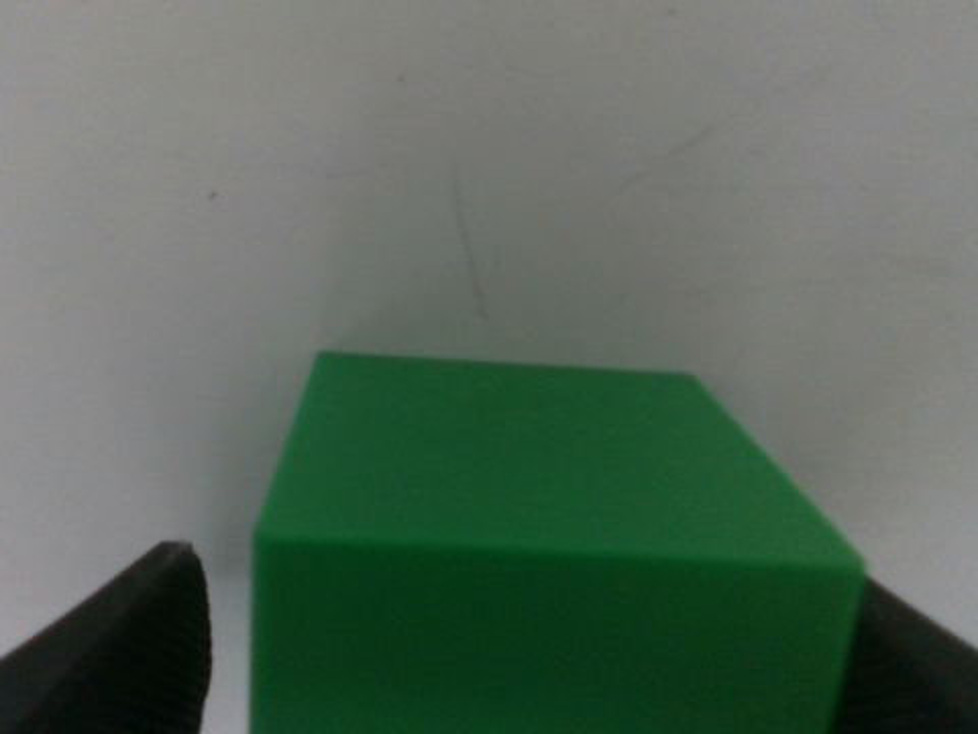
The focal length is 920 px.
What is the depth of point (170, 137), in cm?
11.4
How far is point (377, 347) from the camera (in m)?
0.12
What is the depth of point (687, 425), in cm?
11.4
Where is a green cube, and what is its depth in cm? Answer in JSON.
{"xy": [553, 549], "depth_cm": 8.3}
